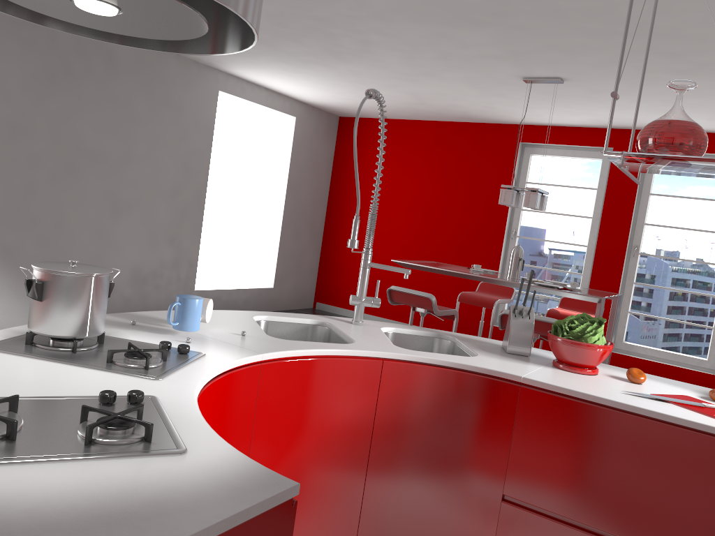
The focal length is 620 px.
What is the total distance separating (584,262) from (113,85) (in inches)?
197

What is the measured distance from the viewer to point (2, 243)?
4.79 meters

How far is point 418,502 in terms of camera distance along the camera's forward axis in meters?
2.12

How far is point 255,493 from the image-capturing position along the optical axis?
0.93 metres

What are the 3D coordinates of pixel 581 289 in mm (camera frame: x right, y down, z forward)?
(1740, 171, 4800)

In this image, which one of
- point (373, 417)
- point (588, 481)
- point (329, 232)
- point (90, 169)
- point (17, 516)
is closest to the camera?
point (17, 516)

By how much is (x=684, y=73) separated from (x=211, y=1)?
3.84m

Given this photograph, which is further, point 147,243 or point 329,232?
point 329,232

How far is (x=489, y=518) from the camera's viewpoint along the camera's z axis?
6.72ft

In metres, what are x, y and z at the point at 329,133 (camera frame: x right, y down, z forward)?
(-0.37, -1.76, 8.12)

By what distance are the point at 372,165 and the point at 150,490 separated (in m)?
7.29

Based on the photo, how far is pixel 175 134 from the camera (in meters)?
6.02

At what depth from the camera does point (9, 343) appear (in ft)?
4.99

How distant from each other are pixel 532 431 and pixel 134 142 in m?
4.79

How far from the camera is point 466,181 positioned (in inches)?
287

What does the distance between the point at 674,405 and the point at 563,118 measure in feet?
16.2

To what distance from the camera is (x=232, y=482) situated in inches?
37.6

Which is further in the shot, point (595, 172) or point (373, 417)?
point (595, 172)

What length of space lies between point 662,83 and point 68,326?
450cm

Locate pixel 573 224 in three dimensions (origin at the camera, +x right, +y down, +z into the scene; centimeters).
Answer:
(236, -48, 677)

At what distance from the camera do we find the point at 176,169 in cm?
610

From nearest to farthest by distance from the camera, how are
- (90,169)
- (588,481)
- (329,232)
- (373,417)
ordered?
(588,481), (373,417), (90,169), (329,232)

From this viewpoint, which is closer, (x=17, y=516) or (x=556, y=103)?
(x=17, y=516)
